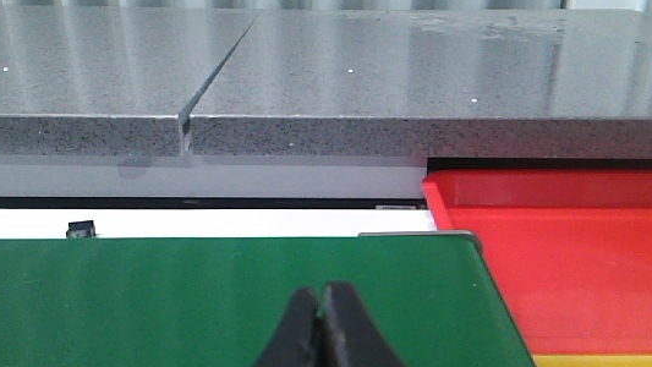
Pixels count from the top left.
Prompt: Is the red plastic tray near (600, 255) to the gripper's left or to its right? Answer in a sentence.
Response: That's right.

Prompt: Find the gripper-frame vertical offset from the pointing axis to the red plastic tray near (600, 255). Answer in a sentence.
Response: It's 16.8 centimetres down in the gripper's frame.

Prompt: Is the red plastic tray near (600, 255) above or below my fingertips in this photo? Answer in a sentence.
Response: The red plastic tray near (600, 255) appears above the fingertips in the photo.

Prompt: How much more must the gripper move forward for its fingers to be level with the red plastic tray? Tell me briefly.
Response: Around 34.0 centimetres forward.

